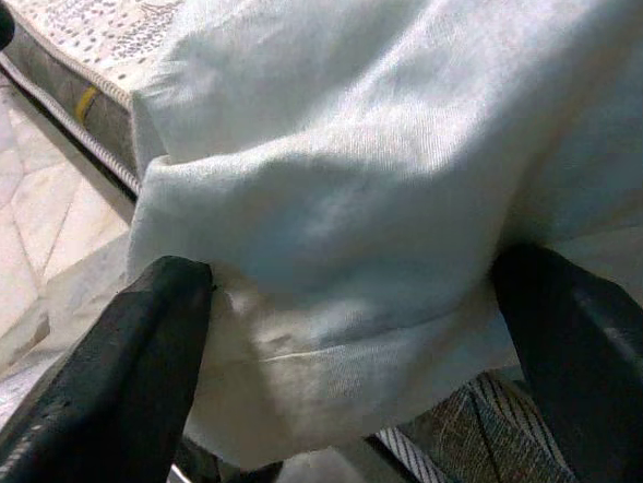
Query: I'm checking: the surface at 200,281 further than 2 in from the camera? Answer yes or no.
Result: yes
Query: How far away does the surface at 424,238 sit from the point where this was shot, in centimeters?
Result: Depth: 8.0 cm.
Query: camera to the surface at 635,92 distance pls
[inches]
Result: About 2.7 in from the camera.
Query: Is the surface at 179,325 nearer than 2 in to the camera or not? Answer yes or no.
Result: no
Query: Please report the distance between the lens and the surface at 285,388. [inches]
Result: 3.7 in.
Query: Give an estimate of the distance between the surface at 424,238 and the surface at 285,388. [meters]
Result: 0.044 m or so.
